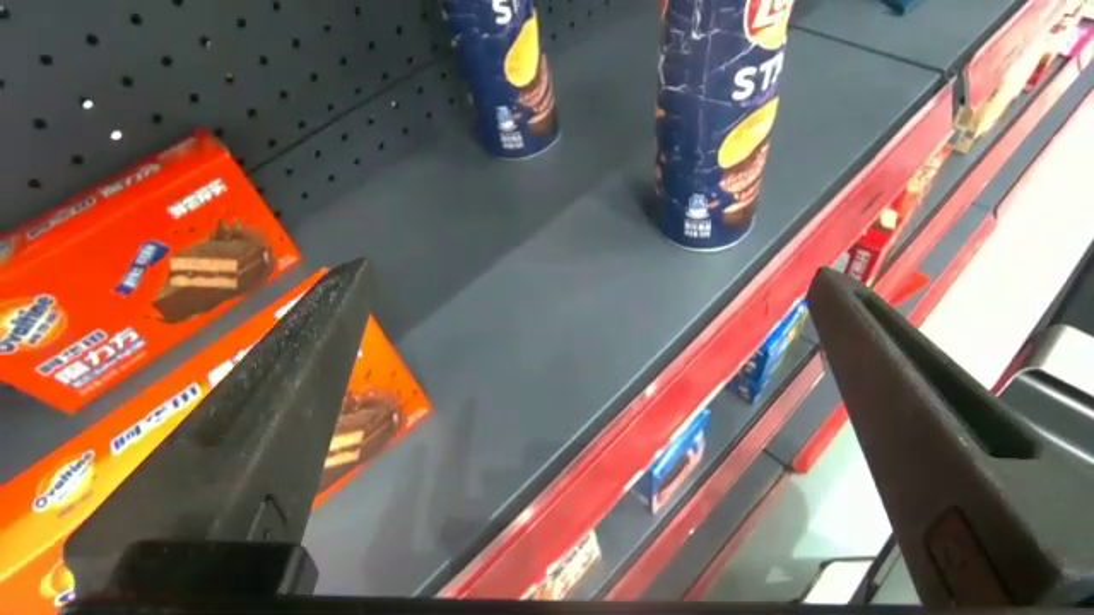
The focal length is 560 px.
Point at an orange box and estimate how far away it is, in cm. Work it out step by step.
Position in the image: (134, 263)
Edges: (73, 200), (172, 347)
Size in pixels = √((172 − 73)² + (347 − 200)²) = 177 px
Real size ≈ 11.0 cm
Distance from the camera = focal length × real size / size in pixels = 560 × 11.0 / 177 = 34.8 cm
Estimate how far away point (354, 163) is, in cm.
44.9
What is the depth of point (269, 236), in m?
0.387
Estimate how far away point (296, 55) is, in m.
0.377
